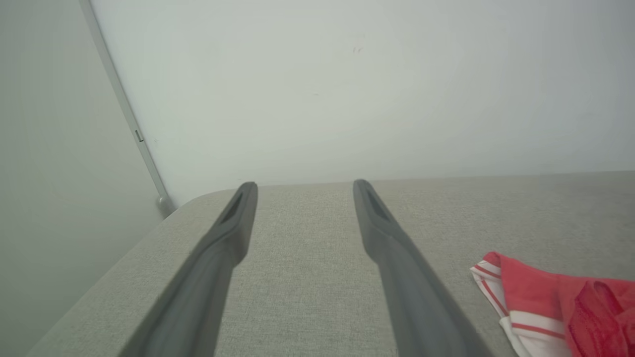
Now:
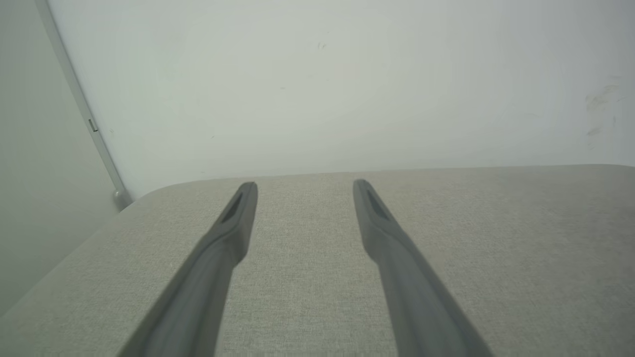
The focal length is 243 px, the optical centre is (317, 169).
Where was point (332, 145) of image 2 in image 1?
[368, 151]
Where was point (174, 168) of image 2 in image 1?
[212, 175]
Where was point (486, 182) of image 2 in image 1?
[546, 190]
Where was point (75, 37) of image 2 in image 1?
[122, 55]
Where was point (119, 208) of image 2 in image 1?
[163, 215]
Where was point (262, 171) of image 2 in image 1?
[296, 178]
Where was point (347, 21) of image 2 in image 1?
[383, 22]
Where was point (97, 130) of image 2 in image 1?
[143, 140]
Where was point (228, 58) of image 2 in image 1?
[264, 67]
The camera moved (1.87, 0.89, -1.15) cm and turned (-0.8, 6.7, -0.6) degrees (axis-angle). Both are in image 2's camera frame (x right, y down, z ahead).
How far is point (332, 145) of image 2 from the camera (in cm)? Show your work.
In image 1: (368, 151)
Lens distortion: small
Corrected for the turn = (368, 151) rotated by (0.8, -6.7, 0.6) degrees = (339, 148)
Parallax in x = 339 - 332 = 7 px, too small to triangulate
Depth by eye ≈ 69.5 cm
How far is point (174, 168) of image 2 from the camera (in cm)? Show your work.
In image 1: (212, 175)
Lens distortion: small
Corrected for the turn = (212, 175) rotated by (0.8, -6.7, 0.6) degrees = (176, 171)
Parallax in y = 171 - 168 = 3 px, too small to triangulate
Depth by eye ≈ 75.9 cm
